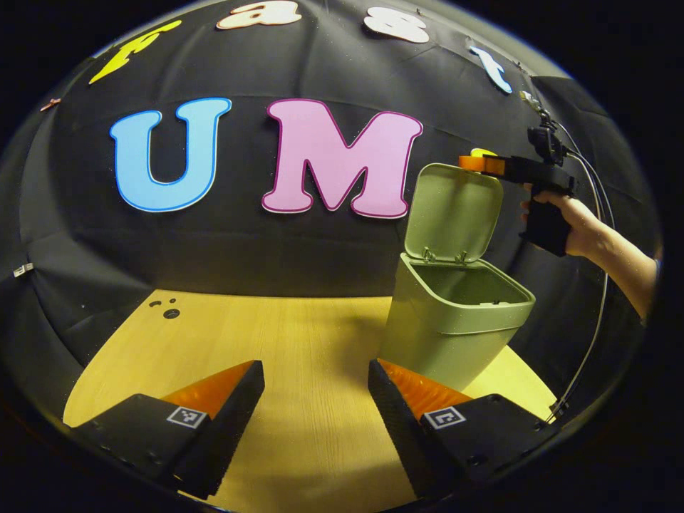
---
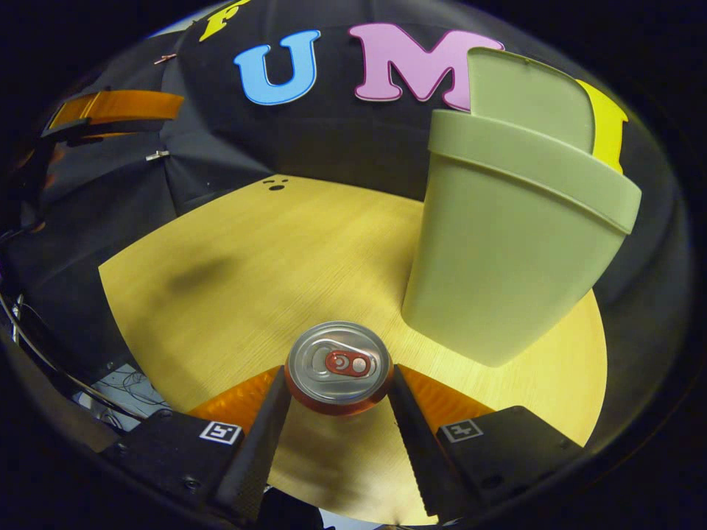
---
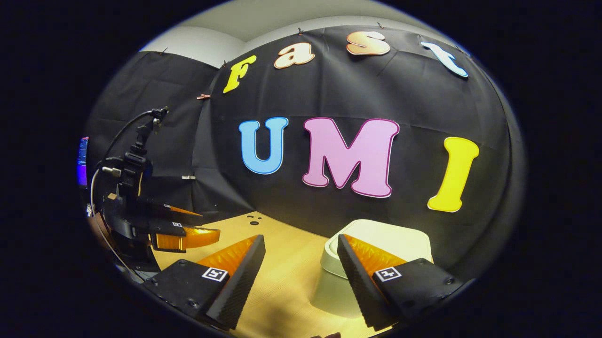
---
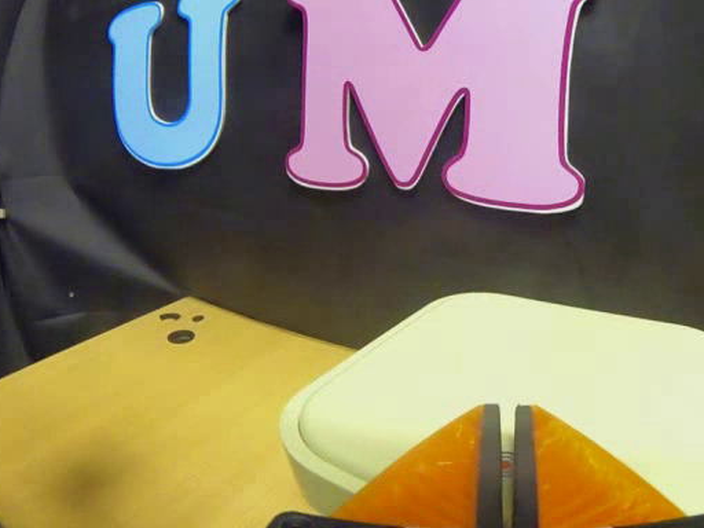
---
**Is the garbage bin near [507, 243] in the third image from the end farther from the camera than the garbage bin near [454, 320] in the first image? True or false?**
false

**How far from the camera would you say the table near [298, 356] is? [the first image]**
0.459 m

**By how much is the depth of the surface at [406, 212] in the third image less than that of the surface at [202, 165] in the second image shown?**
0.265 m

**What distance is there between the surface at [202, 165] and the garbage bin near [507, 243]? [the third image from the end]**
0.972 m

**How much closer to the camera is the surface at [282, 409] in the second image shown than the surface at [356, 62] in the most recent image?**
0.327 m

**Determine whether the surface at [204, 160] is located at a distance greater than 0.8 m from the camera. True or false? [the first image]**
false

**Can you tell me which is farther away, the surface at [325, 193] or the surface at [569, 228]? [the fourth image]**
the surface at [325, 193]

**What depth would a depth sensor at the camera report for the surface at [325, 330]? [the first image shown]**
0.561 m

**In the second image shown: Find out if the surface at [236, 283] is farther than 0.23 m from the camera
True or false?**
true

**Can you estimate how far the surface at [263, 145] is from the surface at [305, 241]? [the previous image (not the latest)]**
0.553 m

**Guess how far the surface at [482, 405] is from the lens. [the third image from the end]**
0.080 m

